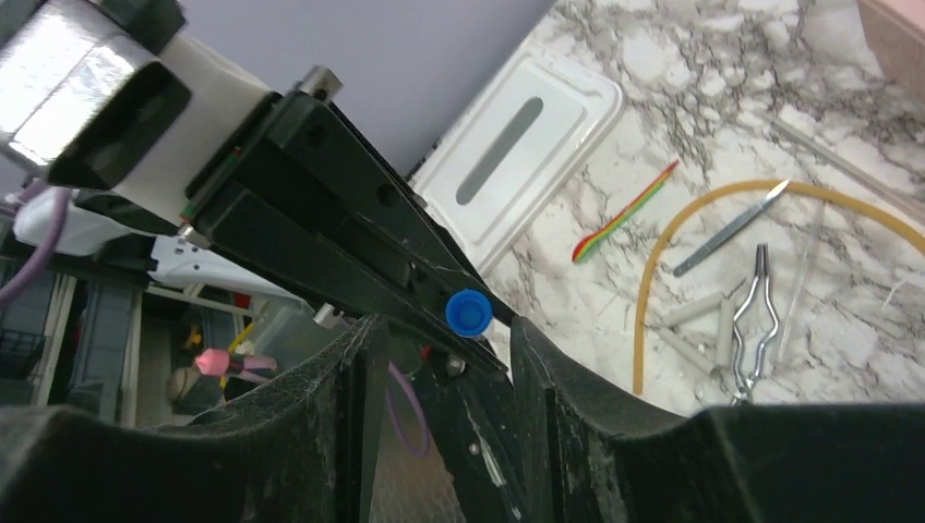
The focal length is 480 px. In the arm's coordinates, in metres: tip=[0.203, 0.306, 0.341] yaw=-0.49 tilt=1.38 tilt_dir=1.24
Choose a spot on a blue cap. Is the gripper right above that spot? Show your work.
Blue cap: pixel (467, 305)
Going straight down, the gripper lands at: (722, 421)
Error right in the picture ≈ -0.013 m
Error up in the picture ≈ 0.017 m
Picture right, in the arm's axes = (cos(yaw), sin(yaw)) = (cos(-0.49), sin(-0.49)) = (0.882, -0.471)
Picture up, in the arm's axes = (-sin(yaw), cos(yaw)) = (0.471, 0.882)
Move = error right * picture right + error up * picture up = -0.013 * (0.882, -0.471) + 0.017 * (0.471, 0.882) = (-0.003, 0.021) m
New position = tip + move = (0.203, 0.306) + (-0.003, 0.021) = (0.200, 0.327) m
Length of the move = sqrt((-0.003)^2 + 0.021^2) = 0.021 m
Lined up (within 0.02 m)? 0.021 >= 0.02, so no
